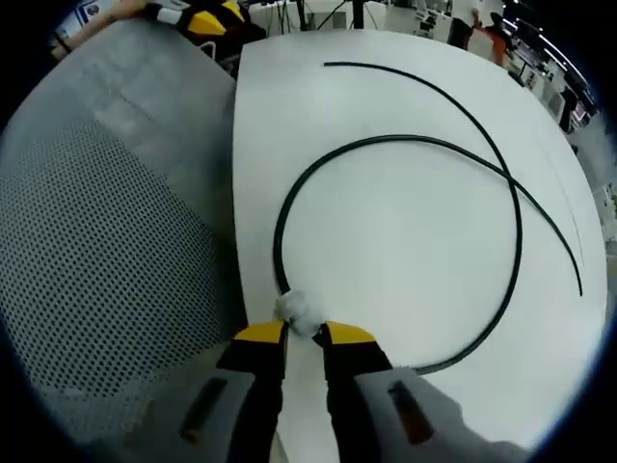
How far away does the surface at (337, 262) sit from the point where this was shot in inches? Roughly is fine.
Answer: 6 inches, roughly.
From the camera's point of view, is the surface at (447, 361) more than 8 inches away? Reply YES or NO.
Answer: NO
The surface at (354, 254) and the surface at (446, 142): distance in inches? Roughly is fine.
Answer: Just about 6 inches.
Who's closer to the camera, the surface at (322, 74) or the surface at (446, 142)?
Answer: The surface at (446, 142) is closer.
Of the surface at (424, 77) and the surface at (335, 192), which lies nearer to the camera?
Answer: That's the surface at (335, 192).
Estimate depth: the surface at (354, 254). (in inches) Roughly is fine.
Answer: Estimated at 6 inches.
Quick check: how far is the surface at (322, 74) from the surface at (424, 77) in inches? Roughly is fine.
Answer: I'd say 7 inches.
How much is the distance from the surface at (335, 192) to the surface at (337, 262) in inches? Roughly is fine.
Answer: About 2 inches apart.
